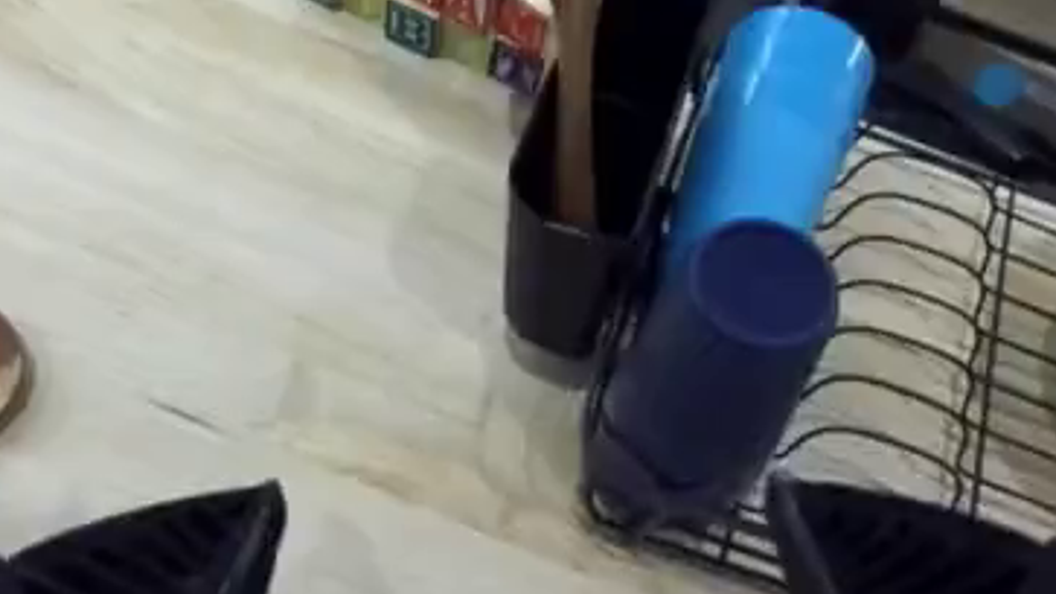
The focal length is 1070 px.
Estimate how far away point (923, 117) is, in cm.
176.4
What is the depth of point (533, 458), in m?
0.486
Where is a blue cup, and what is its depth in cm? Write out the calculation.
Position in the image: (792, 82)
Endpoints: (700, 128), (840, 170)
Apparent size = √((840 - 700)² + (170 - 128)²) = 146 px
Physical size ≈ 6.7 cm
Depth = focal length × physical size / apparent size = 1070 × 6.7 / 146 = 49.1 cm
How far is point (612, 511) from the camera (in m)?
0.459
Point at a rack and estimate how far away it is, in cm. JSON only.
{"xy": [941, 417], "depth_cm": 52.9}
